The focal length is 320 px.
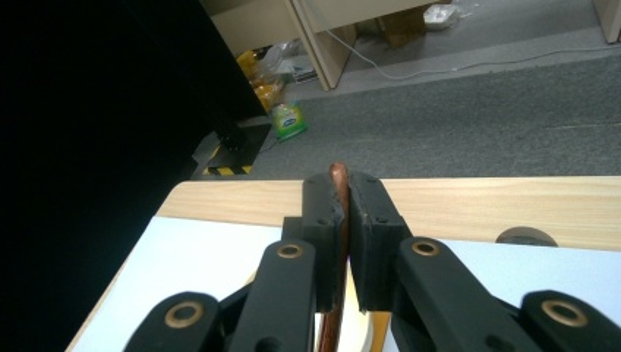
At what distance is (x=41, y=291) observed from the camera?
3.327 ft

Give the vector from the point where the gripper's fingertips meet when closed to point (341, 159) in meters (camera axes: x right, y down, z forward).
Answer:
(0.129, -0.082, 1.270)

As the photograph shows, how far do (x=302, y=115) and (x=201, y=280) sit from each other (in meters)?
1.376

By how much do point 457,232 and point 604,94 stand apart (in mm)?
1195

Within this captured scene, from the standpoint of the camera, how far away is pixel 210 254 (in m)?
0.417

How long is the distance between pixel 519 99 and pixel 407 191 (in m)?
1.131

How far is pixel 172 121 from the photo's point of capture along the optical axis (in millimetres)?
1531

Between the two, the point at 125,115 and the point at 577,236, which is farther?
the point at 125,115

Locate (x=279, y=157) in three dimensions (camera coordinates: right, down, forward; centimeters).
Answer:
(-15.2, -9.2, 155.8)

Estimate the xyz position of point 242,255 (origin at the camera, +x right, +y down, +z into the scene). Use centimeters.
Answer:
(-8.4, 9.8, 39.3)

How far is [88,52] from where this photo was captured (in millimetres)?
1180

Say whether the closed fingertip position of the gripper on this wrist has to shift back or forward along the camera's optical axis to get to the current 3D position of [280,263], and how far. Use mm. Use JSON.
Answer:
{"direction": "back", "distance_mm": 46}

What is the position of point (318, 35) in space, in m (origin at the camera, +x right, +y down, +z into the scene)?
(0.042, -0.707, 1.599)

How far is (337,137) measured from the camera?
4.884 feet

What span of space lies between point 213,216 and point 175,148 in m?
1.179

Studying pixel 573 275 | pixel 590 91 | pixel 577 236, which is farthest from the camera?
pixel 590 91

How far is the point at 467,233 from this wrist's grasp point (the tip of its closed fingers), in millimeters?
261

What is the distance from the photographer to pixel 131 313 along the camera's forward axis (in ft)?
1.345

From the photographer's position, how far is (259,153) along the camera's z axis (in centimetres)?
164.5

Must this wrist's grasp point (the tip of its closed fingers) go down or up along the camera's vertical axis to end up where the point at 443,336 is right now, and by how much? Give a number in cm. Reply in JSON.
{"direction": "down", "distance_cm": 2.0}

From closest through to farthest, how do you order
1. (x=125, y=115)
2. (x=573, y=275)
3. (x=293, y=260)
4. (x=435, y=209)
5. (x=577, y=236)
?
1. (x=293, y=260)
2. (x=573, y=275)
3. (x=577, y=236)
4. (x=435, y=209)
5. (x=125, y=115)

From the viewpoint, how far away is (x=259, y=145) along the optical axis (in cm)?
166.2

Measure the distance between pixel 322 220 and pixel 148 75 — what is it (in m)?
1.582

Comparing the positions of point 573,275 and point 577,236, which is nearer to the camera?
point 573,275

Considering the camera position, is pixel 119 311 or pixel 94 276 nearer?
pixel 119 311

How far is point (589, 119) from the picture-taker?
1050mm

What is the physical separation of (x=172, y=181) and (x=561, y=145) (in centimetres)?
156.8
